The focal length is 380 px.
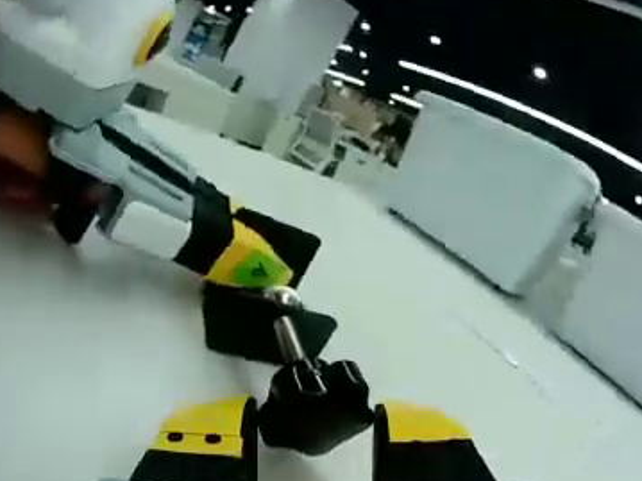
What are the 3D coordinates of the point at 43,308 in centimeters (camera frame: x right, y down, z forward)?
(-10.8, 2.8, 11.6)

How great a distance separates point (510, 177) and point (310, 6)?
4.64 meters

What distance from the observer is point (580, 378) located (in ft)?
1.32

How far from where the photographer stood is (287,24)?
164.49 inches

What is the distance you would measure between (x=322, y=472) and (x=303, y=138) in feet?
11.10

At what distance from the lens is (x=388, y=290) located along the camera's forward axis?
354mm

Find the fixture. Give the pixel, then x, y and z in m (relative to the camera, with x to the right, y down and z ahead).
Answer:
(260, 324), at (-0.026, 0.036, 0.156)

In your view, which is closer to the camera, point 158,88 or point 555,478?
point 555,478

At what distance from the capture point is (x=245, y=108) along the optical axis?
11.359 feet

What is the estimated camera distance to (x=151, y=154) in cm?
16.1

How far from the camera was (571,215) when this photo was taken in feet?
1.89

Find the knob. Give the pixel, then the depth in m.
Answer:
(319, 406), 0.103 m

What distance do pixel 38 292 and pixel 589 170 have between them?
71.4 cm

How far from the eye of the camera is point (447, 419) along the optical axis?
0.291 feet

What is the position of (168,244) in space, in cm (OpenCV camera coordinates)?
(-6.2, 0.2, 14.5)

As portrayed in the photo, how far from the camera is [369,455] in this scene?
14.2 centimetres

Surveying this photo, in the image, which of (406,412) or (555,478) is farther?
(555,478)

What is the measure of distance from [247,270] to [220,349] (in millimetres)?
39

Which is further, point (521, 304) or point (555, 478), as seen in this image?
point (521, 304)
